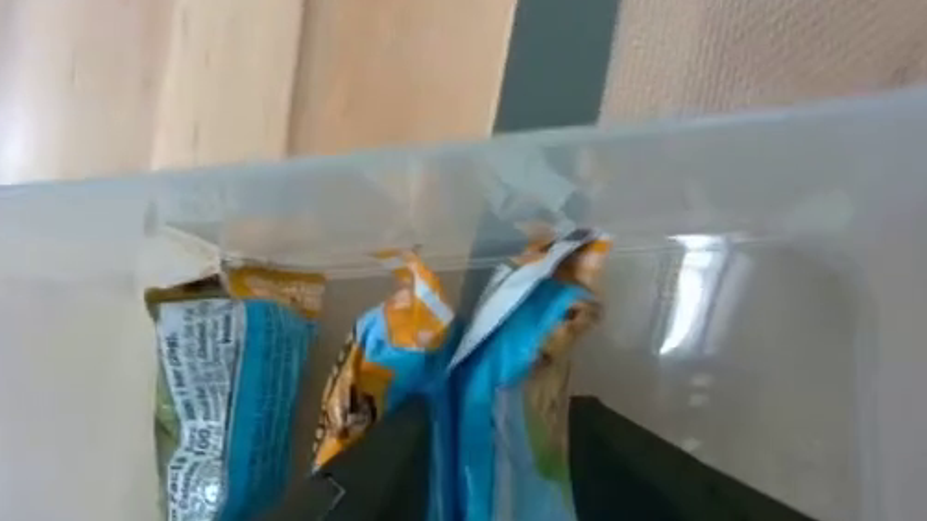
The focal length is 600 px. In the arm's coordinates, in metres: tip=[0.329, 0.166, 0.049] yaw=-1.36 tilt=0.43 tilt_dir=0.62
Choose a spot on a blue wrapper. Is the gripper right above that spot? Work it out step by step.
Blue wrapper: pixel (484, 460)
Going straight down, the gripper lands at: (500, 420)
Gap right in the picture ≈ -0.002 m
Gap up in the picture ≈ -0.007 m
Picture right, in the arm's axes = (cos(yaw), sin(yaw)) = (cos(-1.36), sin(-1.36)) = (0.209, -0.978)
Picture up, in the arm's axes = (-sin(yaw), cos(yaw)) = (0.978, 0.209)
Move = gap right × picture right + gap up × picture up = -0.002 × (0.209, -0.978) + (-0.007) × (0.978, 0.209) = (-0.007, 0.000) m
Target = tip + move = (0.329, 0.166) + (-0.007, 0.000) = (0.322, 0.166) m
Length of the move = √((-0.007)² + 0.000²) = 0.007 m
Lined up (within 0.02 m)? 0.007 < 0.02, so yes
